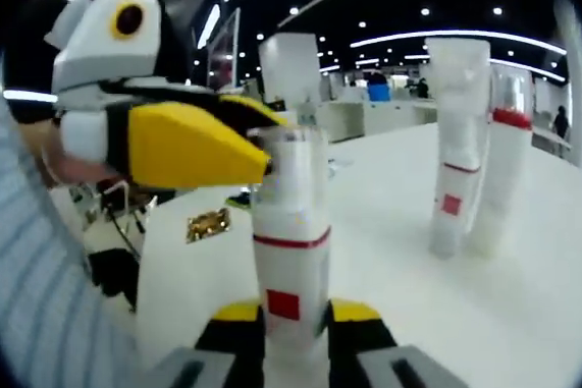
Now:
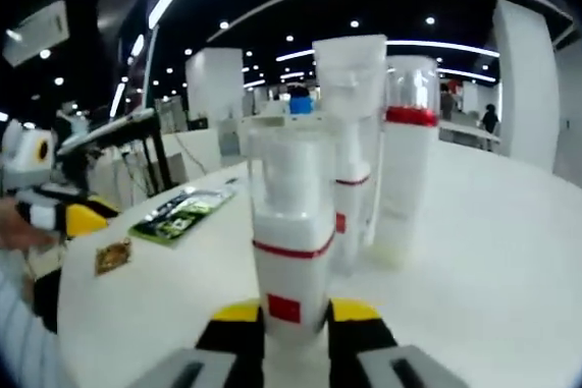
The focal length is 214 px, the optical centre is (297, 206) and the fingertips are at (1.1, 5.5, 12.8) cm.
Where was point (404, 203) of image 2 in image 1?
[502, 195]
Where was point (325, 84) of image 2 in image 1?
[438, 80]
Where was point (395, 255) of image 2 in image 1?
[490, 245]
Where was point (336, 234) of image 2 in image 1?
[446, 216]
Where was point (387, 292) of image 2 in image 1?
[476, 282]
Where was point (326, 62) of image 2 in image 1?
[440, 61]
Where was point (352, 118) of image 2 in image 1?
[465, 114]
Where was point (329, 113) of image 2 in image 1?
[440, 106]
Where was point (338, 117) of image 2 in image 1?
[450, 111]
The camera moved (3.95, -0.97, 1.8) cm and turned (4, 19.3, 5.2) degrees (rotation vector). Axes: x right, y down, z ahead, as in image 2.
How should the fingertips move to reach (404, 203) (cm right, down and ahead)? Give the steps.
Same point in image 1: (502, 195)
Lens distortion: too large to triangulate
Estimated depth ≈ 13.8 cm
Right of the camera ≈ 7.6 cm
Down from the camera ≈ -0.2 cm
Offset = (right, down, depth) − fingertips = (7.6, -0.2, 13.8) − (1.1, 5.5, 12.8) = (6.5, -5.7, 1.0) cm
If I closed now, would that point be between the fingertips? no
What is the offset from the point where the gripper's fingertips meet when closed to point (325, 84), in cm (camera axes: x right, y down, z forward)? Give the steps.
Same point in image 1: (438, 80)
Lens distortion: too large to triangulate
Estimated depth ≈ 14.5 cm
Right of the camera ≈ 2.2 cm
Down from the camera ≈ -9.5 cm
Offset = (right, down, depth) − fingertips = (2.2, -9.5, 14.5) − (1.1, 5.5, 12.8) = (1.1, -15.0, 1.7) cm
If I closed now, would that point be between the fingertips? no
